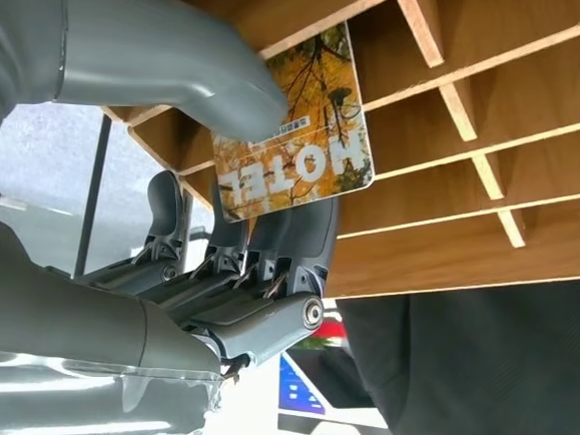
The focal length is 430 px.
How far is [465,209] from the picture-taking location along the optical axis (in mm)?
133

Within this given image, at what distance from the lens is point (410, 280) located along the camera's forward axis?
0.16 metres

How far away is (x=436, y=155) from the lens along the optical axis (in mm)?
120

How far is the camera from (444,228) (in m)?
0.16

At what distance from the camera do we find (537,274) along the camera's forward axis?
0.449 ft

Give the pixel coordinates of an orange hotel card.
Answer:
(297, 133)

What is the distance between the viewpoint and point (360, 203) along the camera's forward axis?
15.7 centimetres

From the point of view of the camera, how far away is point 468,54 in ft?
0.32

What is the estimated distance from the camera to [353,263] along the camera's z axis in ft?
0.59
